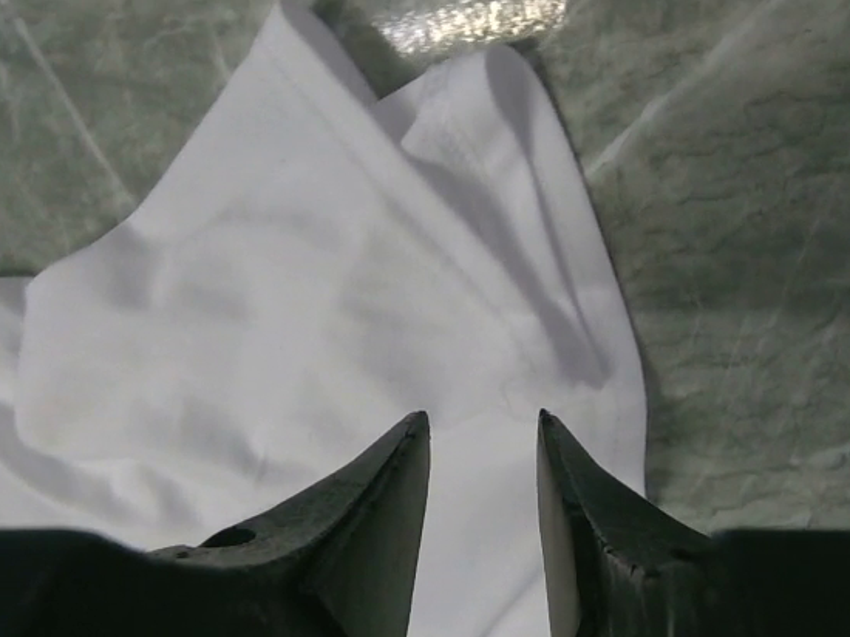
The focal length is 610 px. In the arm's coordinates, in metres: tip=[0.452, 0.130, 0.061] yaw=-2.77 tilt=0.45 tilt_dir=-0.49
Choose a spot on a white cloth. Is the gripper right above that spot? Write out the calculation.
White cloth: at (346, 262)
Spot straight below the gripper: (531, 339)
Gap right in the image ≈ -0.054 m
Gap up in the image ≈ 0.023 m
Image right, in the arm's axes = (cos(yaw), sin(yaw)) = (cos(-2.77), sin(-2.77)) = (-0.932, -0.363)
Image up, in the arm's axes = (-sin(yaw), cos(yaw)) = (0.363, -0.932)
Move = gap right × image right + gap up × image up = -0.054 × (-0.932, -0.363) + 0.023 × (0.363, -0.932) = (0.059, -0.002) m
Goal = tip + move = (0.452, 0.130) + (0.059, -0.002) = (0.511, 0.128) m
Length of the move = √(0.059² + (-0.002)²) = 0.059 m
Lined up (within 0.02 m)? 0.059 ≥ 0.02, so no
